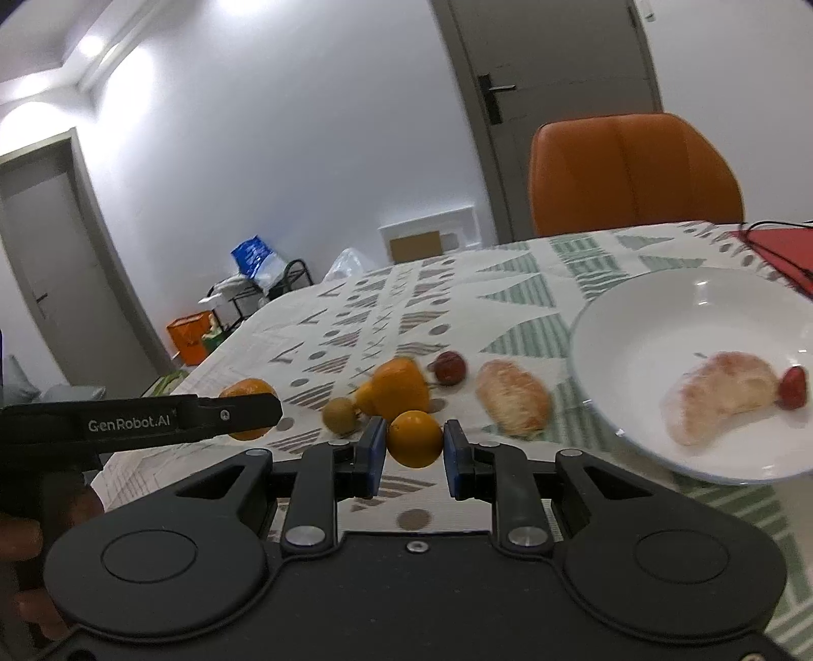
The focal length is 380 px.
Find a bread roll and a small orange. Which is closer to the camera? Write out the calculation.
Bread roll: at (514, 398), depth ≈ 22.8 cm
Small orange: at (413, 437), depth ≈ 12.2 cm
Comparison: 12.2 < 22.8
Closer to the camera: small orange
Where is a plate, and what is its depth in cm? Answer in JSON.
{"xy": [650, 329], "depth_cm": 24.2}
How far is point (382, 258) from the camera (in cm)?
184.5
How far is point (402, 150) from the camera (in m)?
1.567
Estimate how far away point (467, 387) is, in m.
0.272
